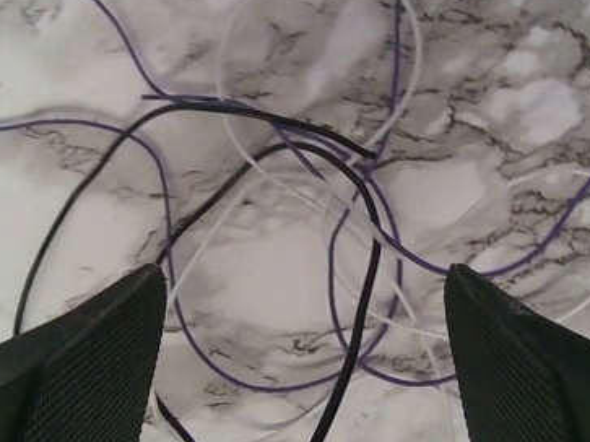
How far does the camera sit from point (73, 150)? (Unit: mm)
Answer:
around 256 mm
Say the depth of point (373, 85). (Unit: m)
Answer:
around 0.227 m
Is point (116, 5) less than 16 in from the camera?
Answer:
yes
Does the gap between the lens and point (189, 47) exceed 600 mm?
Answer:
no
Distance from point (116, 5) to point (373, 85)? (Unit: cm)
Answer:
around 10.6 cm
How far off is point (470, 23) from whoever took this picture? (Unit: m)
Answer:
around 0.218 m
